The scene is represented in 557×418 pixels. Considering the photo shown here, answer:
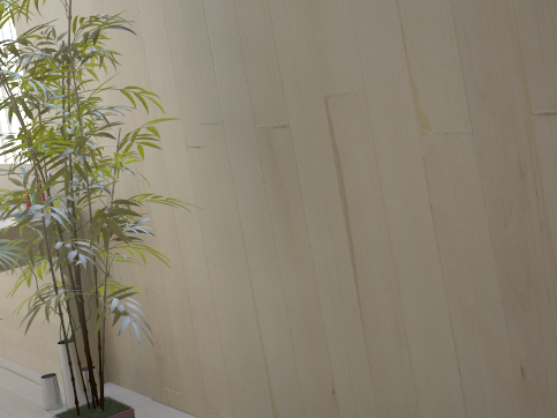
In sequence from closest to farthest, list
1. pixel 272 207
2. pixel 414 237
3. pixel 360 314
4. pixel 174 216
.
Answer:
pixel 414 237 < pixel 360 314 < pixel 272 207 < pixel 174 216

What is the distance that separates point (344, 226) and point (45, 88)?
0.97 meters

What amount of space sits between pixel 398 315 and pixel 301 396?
63cm

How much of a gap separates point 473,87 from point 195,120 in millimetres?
1303

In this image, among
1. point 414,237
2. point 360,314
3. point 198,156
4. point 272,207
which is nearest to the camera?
point 414,237

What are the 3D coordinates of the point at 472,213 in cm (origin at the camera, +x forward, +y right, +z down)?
(258, 48, 1)

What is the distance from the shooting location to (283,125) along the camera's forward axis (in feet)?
10.3

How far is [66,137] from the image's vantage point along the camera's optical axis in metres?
3.27

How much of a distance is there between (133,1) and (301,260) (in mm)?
1203

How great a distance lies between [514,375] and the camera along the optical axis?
2.60 m

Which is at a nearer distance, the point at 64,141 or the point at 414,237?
the point at 414,237

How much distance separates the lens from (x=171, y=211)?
12.5 feet

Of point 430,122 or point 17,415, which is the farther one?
point 17,415

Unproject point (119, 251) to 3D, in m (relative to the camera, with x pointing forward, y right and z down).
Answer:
(4.24, -0.66, 0.17)

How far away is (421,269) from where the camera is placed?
278cm

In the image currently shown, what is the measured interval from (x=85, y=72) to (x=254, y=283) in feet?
4.16

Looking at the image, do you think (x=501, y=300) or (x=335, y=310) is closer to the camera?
(x=501, y=300)

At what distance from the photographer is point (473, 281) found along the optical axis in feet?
8.64

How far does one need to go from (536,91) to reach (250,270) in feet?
4.60

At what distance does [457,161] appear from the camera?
2.57 m

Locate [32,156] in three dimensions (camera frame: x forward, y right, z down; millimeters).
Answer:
(3097, -752, -159)

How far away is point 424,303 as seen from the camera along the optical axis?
280 cm

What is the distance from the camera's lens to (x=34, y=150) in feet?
9.73
